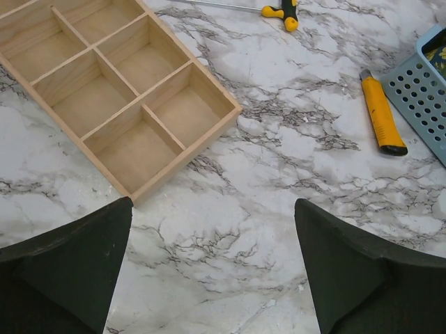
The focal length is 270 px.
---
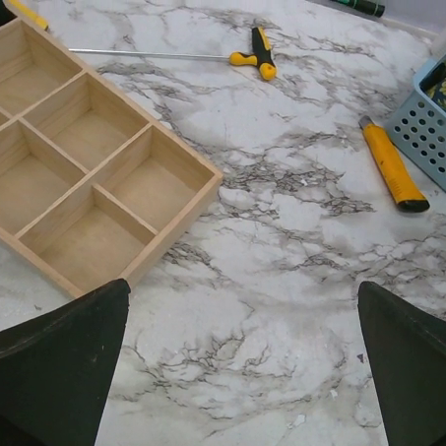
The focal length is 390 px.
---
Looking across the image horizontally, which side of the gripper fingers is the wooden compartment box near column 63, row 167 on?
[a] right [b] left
[b] left

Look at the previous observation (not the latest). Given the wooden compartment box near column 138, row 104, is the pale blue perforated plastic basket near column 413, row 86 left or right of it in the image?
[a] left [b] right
[b] right

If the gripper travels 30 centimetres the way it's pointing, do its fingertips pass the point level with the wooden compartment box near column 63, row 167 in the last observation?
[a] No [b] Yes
[b] Yes

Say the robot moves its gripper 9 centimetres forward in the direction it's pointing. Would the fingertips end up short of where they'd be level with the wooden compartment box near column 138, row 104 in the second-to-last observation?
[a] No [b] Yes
[b] Yes

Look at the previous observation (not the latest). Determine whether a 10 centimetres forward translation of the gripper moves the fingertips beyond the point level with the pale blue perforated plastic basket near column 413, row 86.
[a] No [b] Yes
[a] No

